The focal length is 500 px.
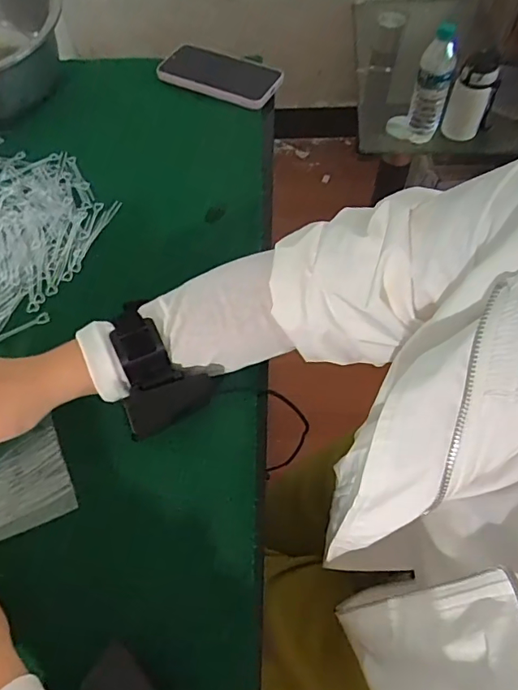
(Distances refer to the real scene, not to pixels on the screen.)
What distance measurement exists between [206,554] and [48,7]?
0.670 metres

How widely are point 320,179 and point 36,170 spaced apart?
111.9 centimetres

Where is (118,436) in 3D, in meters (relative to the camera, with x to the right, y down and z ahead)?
(-0.112, 0.073, 0.398)

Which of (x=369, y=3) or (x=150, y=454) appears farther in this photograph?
(x=369, y=3)

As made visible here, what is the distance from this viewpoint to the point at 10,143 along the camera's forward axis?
690mm

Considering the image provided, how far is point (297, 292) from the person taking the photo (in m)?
0.393

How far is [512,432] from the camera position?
0.814 feet

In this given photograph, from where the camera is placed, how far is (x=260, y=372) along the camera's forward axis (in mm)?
427

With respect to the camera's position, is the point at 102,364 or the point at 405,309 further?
the point at 102,364

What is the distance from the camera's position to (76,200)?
0.544m

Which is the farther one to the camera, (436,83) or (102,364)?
(436,83)

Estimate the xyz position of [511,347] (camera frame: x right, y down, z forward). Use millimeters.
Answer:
(121, 1, 239)

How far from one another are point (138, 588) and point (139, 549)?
27mm

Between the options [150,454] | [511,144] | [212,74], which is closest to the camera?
[150,454]

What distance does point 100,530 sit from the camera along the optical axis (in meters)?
0.381

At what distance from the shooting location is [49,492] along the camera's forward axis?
38.5 cm

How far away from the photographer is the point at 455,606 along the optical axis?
0.291 meters

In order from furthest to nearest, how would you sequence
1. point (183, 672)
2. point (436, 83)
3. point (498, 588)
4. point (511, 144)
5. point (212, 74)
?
point (511, 144) > point (436, 83) > point (212, 74) > point (183, 672) > point (498, 588)

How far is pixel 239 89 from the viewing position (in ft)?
2.260

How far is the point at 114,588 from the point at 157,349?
177 mm

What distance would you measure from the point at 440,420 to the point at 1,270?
0.436 meters

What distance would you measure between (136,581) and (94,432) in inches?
4.60

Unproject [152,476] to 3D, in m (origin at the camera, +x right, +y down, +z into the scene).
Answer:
(-0.084, 0.103, 0.392)
